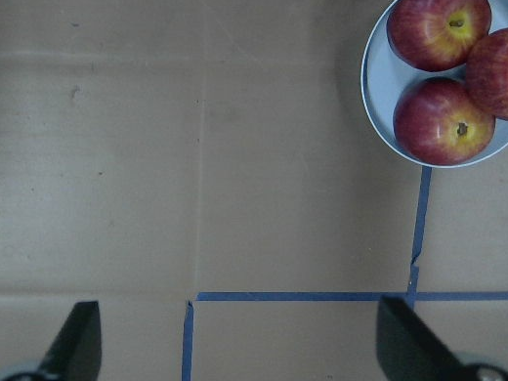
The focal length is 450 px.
How far is the apple located at [442, 15] from where the fingertips are? (Unit: inches) Number only.
Answer: 12.5
Please report the distance between the fingertips and the plate located at [388, 75]. (Unit: inches) Number only.
Answer: 13.6
